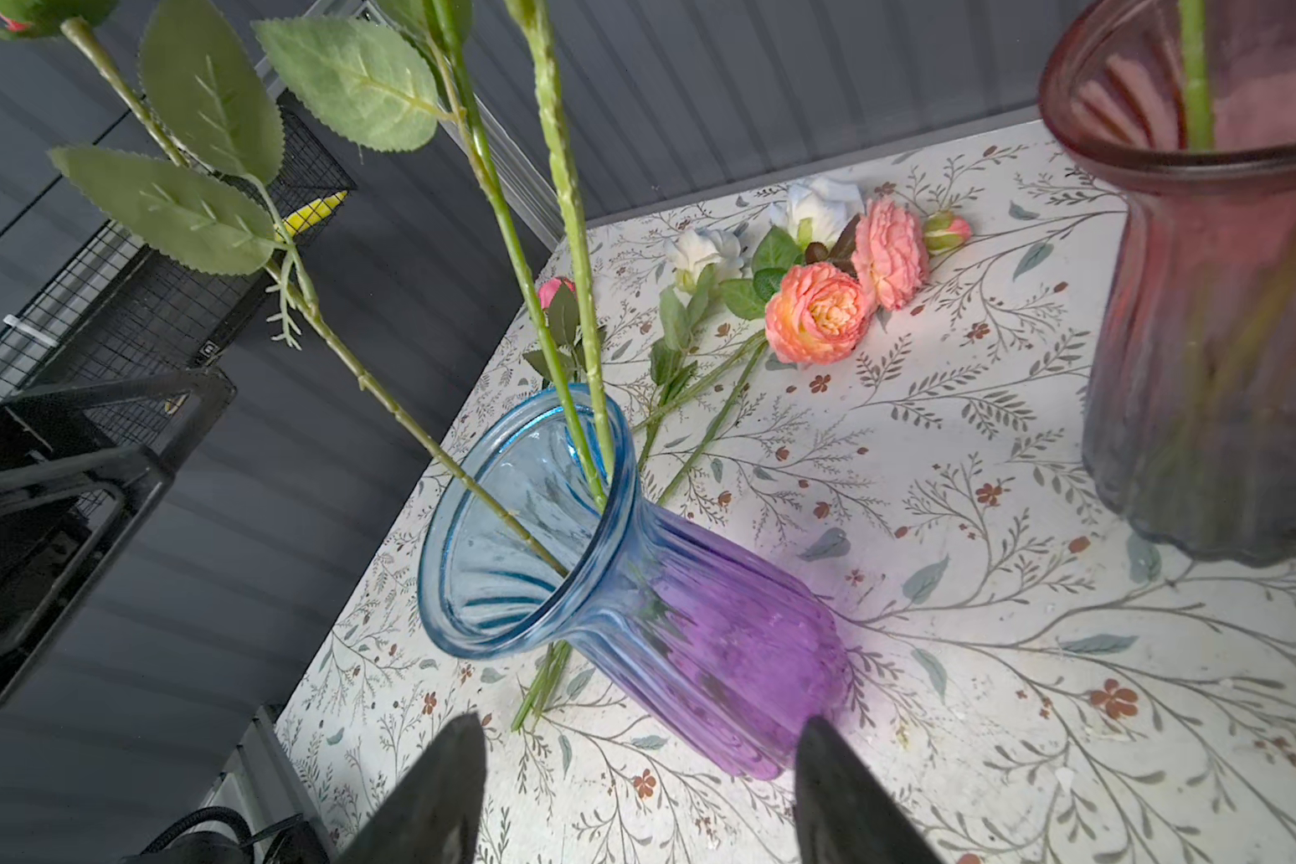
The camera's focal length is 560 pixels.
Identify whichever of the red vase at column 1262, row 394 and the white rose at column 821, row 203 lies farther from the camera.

The white rose

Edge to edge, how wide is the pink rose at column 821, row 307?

About 6.9 cm

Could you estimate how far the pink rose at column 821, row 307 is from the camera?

About 41.2 cm

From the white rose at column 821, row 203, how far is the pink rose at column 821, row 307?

About 9.8 cm

